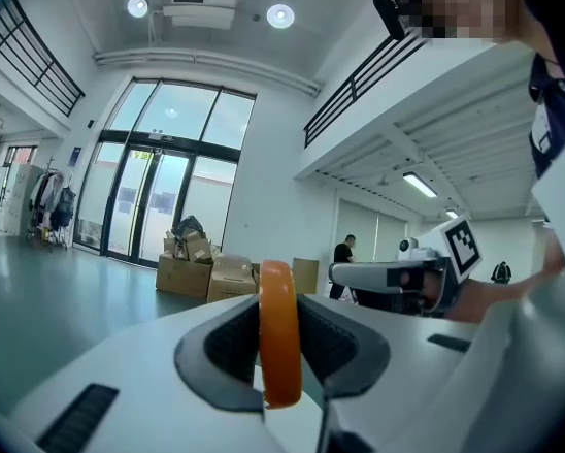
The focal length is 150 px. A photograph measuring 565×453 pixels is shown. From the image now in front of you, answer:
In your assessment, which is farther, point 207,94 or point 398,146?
point 207,94

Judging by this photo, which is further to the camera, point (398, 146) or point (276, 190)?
point (276, 190)

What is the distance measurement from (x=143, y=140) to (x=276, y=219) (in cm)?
337.0

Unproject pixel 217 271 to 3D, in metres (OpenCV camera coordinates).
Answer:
(-0.871, 0.617, 1.945)

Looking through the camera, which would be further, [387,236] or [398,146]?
[387,236]

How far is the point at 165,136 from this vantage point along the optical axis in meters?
2.506

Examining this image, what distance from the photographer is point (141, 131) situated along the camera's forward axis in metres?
2.318

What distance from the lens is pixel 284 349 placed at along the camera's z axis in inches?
3.55

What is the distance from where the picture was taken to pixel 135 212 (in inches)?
93.13

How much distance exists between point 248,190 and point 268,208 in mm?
534

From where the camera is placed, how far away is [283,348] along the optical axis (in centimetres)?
9.0

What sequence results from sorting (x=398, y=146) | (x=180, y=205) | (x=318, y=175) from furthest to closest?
(x=318, y=175)
(x=180, y=205)
(x=398, y=146)

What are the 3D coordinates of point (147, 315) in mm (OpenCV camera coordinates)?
(-1475, 1013, 1254)

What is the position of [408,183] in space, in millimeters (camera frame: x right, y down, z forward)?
(2817, -931, 2883)

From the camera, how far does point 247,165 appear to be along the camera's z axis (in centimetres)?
294.9

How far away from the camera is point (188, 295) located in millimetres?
1971

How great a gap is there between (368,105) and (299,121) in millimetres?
2302

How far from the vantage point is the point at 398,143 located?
1.604m

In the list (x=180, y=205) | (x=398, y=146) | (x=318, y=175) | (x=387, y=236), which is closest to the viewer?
(x=398, y=146)

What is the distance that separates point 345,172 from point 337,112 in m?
1.252

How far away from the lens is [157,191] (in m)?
2.562

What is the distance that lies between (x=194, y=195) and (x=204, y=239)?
3.751ft

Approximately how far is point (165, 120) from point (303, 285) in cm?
473.5
